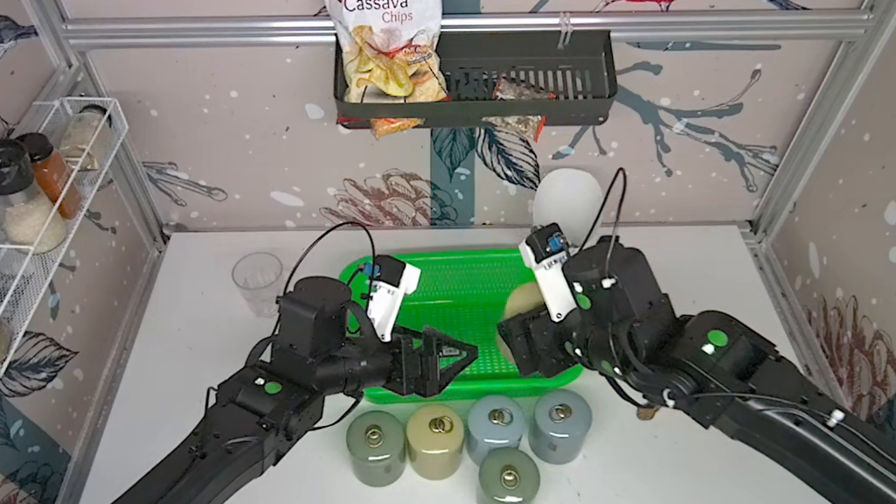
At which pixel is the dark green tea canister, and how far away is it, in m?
(376, 439), 0.847 m
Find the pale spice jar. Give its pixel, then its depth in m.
(83, 142), 0.851 m
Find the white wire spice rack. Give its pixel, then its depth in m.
(80, 138), 0.854 m
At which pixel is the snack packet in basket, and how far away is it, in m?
(505, 89), 0.925 m
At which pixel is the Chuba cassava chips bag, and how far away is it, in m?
(393, 52), 0.880 m
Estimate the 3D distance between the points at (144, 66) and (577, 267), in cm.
80.6
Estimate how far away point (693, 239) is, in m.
1.217
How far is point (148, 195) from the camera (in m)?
1.201
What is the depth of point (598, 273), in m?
0.526
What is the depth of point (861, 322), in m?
1.001
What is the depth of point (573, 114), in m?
0.930
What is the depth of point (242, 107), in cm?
108.7
